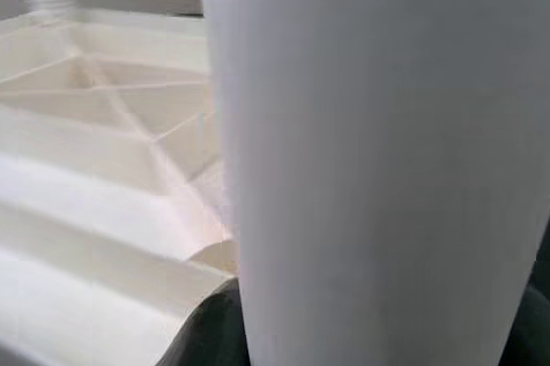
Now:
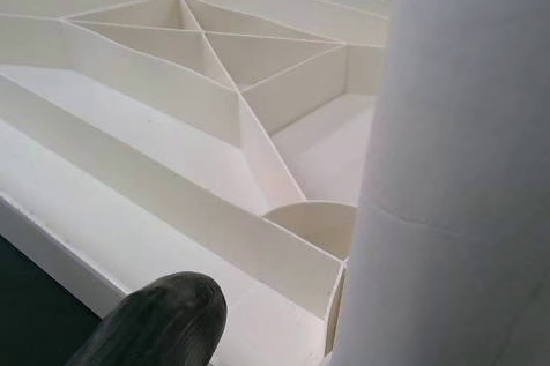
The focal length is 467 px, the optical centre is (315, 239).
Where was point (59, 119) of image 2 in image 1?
out of view
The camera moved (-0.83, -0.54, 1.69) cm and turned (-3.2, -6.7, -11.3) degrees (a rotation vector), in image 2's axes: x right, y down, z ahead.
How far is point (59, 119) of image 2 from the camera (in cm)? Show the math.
Match in image 1: out of view, so can't triangulate
Estimated depth ≈ 18.4 cm
